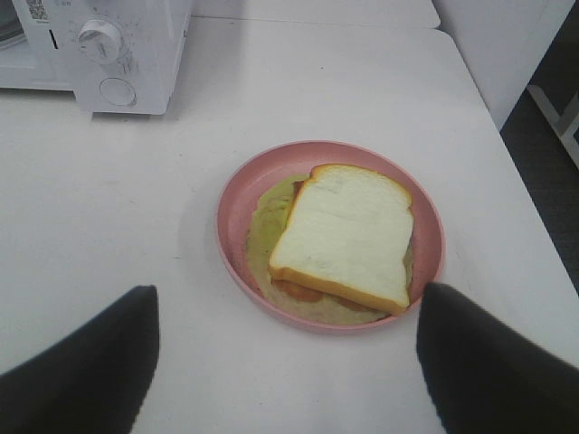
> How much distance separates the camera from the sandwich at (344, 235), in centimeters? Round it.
38cm
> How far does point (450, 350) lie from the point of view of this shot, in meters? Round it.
0.10m
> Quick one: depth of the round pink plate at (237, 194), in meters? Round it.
0.44m
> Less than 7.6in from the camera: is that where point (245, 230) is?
no
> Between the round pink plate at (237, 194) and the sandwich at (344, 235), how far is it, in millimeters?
121mm
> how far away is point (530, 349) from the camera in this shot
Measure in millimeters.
86mm
